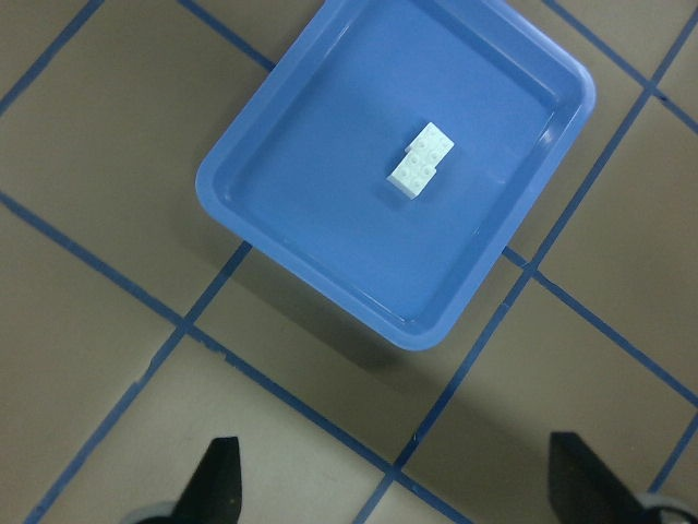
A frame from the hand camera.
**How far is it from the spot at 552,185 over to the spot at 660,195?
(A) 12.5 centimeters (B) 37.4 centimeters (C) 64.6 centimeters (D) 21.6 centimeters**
A

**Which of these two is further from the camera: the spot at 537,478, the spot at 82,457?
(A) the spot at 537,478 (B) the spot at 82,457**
A

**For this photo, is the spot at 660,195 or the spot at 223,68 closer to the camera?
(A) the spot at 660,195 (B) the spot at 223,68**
B

